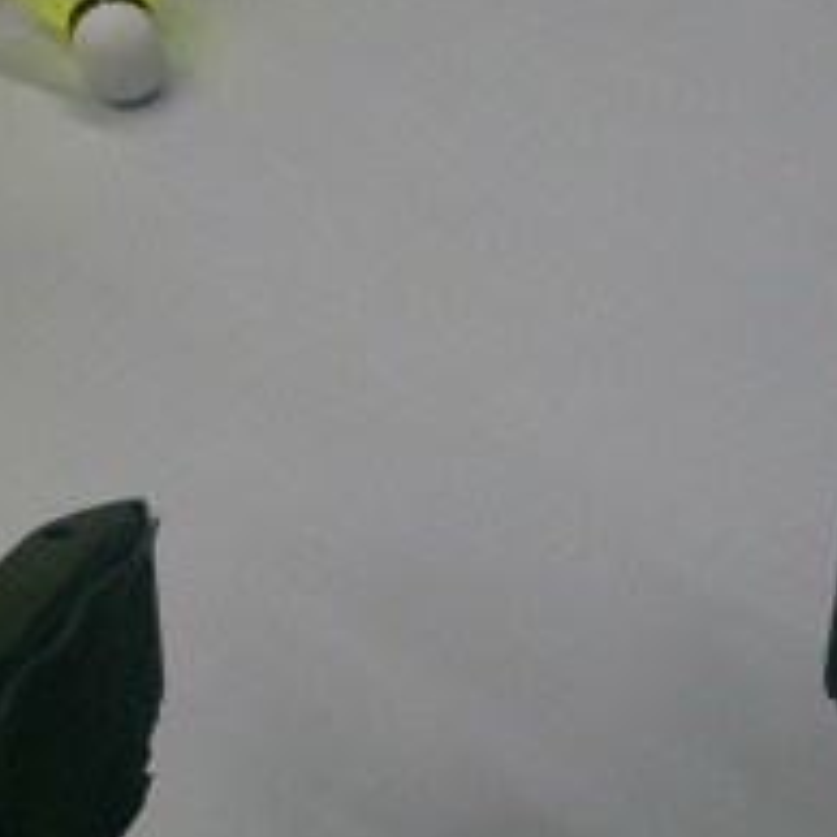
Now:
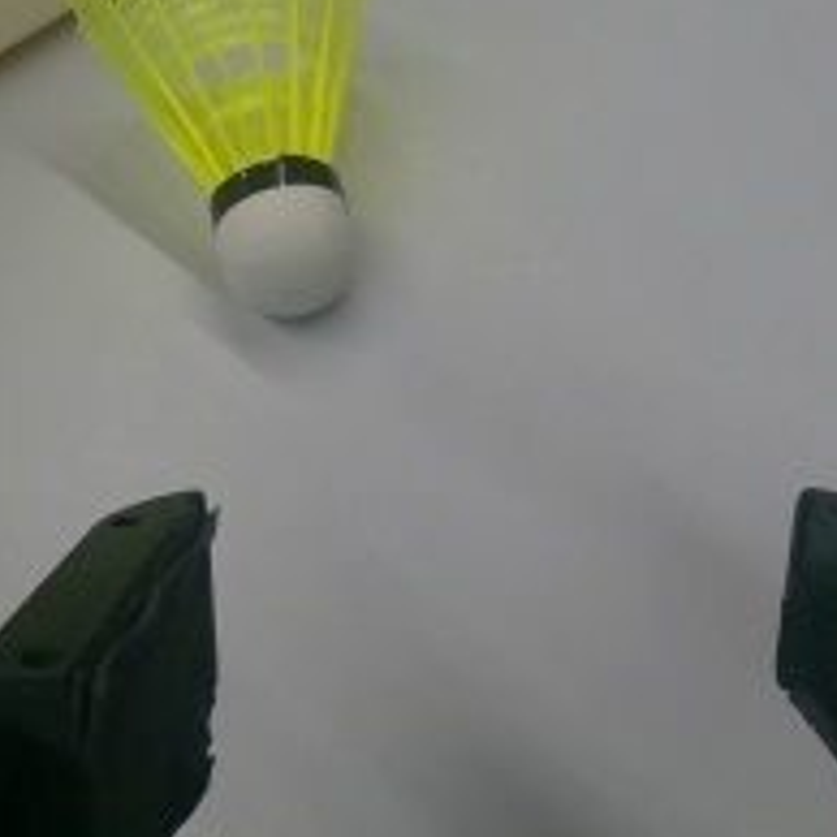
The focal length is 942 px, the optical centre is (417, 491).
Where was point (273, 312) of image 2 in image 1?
[113, 98]
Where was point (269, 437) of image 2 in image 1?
[113, 157]
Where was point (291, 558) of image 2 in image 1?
[126, 203]
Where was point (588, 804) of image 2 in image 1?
[314, 273]
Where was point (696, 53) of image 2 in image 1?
out of view
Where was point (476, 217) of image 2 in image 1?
[254, 51]
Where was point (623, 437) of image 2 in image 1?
[344, 129]
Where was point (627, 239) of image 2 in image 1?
[352, 49]
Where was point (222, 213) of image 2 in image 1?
[74, 27]
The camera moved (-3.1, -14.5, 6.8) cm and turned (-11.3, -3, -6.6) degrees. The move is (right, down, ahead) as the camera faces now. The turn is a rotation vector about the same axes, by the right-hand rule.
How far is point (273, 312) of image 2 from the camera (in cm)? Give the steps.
In image 1: (113, 98)
Lens distortion: small
With the camera's turn undone = (113, 98) rotated by (11.3, 3, 6.6) degrees = (198, -169)
Disparity in y = -169 − 312 = -481 px
Pixels from centre = -169 − 491 = -660 px
Depth = (focal length × move down − pixels from centre × move ahead) ÷ disparity = (942 × (-14.5) − (-660) × 6.8) ÷ (-481) = (-13659 − (-4488)) ÷ (-481) = -9171 ÷ (-481) = 19.1 cm
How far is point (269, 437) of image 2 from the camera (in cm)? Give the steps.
In image 1: (113, 157)
Lens distortion: small
With the camera's turn undone = (113, 157) rotated by (11.3, 3, 6.6) degrees = (194, -98)
Disparity in y = -98 − 437 = -535 px
Pixels from centre = -98 − 491 = -589 px
Depth = (focal length × move down − pixels from centre × move ahead) ÷ disparity = (942 × (-14.5) − (-589) × 6.8) ÷ (-535) = (-13659 − (-4005.2)) ÷ (-535) = -9653.8 ÷ (-535) = 18.0 cm
